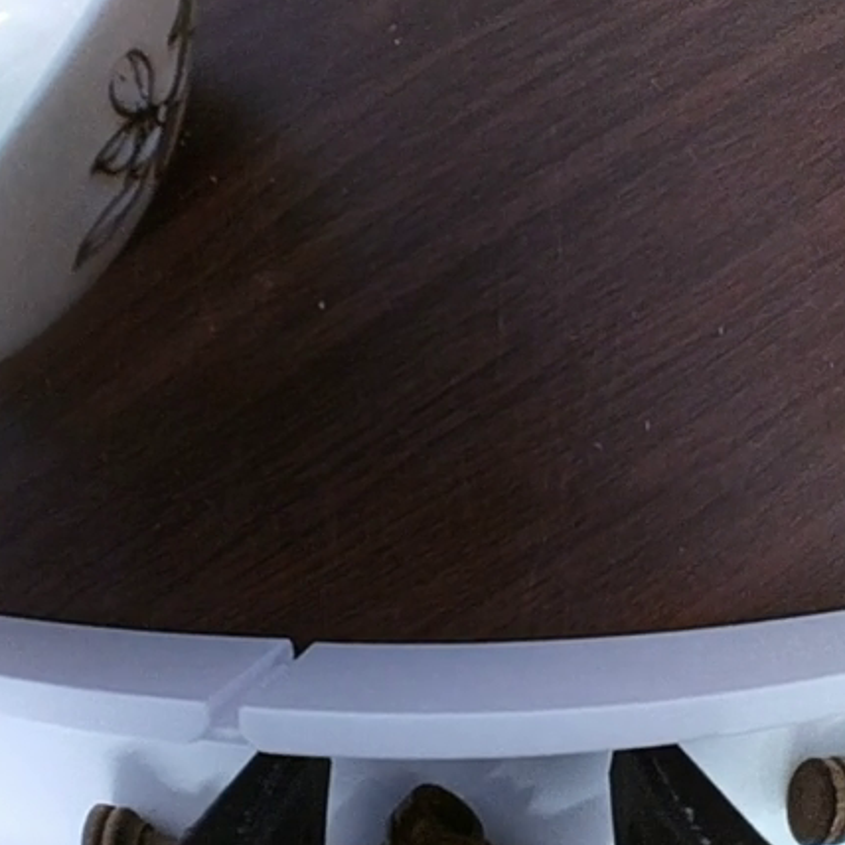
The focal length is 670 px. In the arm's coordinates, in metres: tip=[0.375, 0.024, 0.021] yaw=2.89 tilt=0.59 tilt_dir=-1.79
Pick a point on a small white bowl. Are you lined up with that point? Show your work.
Small white bowl: at (2, 74)
Spot straight below the gripper: (470, 739)
Offset right in the image: about -0.100 m
Offset up in the image: about 0.131 m
Image right, in the arm's axes = (cos(yaw), sin(yaw)) = (cos(2.89), sin(2.89)) = (-0.969, 0.249)
Image up, in the arm's axes = (-sin(yaw), cos(yaw)) = (-0.249, -0.969)
Move = offset right * image right + offset up * image up = -0.100 * (-0.969, 0.249) + 0.131 * (-0.249, -0.969) = (0.064, -0.152) m
New position = tip + move = (0.375, 0.024) + (0.064, -0.152) = (0.439, -0.128) m
Distance to move = sqrt(0.064^2 + (-0.152)^2) = 0.165 m
Lined up (within 0.02 m)? 0.165 >= 0.02, so no
